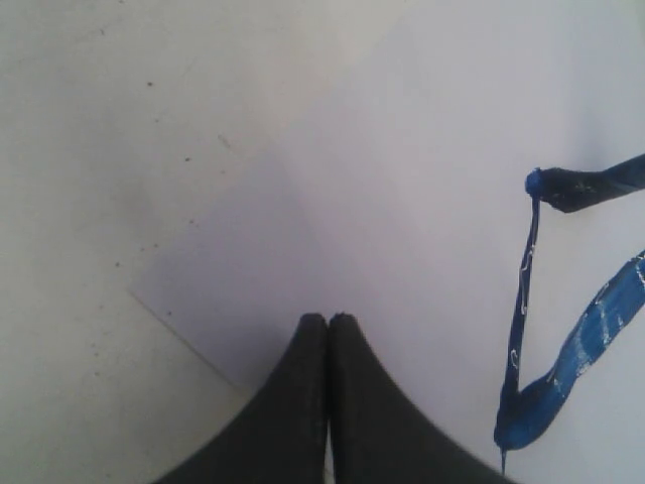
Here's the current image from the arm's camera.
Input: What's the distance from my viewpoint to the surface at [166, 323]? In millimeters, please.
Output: 122 mm.
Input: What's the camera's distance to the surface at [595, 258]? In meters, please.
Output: 0.189 m.
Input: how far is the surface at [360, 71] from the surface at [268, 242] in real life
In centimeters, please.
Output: 6.4 cm.
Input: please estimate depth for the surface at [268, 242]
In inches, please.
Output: 5.4 in.
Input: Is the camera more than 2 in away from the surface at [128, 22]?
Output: Yep.
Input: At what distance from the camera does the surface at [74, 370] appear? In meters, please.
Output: 0.113 m.
